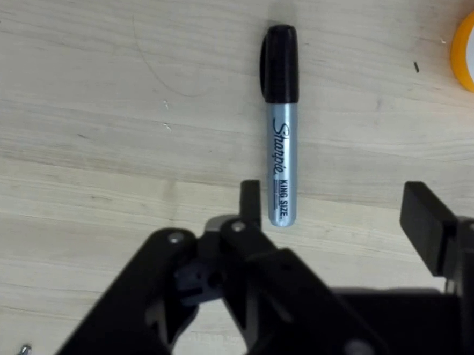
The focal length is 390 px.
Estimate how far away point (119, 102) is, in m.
0.277
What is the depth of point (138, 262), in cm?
10.3
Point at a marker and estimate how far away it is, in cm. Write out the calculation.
Location: (283, 125)
Opposite edges: (279, 24), (279, 226)
Apparent span = 226 − 24 = 202 px
Physical span ≈ 14.0 cm
Depth = focal length × physical span / apparent span = 390 × 14.0 / 202 = 27.0 cm
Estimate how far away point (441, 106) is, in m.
0.286
